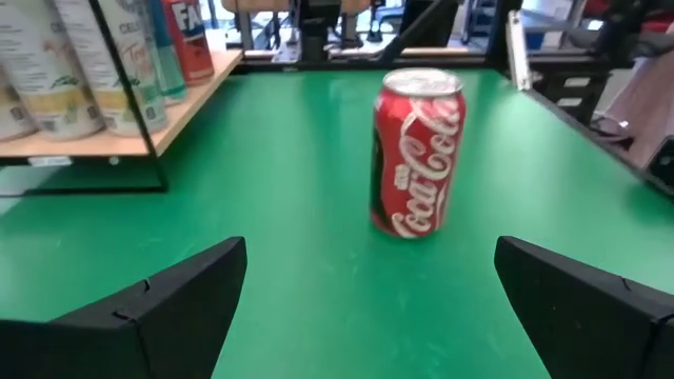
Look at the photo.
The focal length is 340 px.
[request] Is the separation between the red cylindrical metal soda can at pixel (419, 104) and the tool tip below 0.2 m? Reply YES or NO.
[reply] YES
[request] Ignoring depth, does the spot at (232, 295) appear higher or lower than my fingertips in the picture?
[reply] lower
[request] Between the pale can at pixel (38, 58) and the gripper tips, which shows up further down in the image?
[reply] the gripper tips
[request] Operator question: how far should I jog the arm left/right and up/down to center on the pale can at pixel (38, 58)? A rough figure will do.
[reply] 0.27 m left; 0.06 m up
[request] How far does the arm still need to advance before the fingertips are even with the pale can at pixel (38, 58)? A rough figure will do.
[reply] approx. 0.21 m
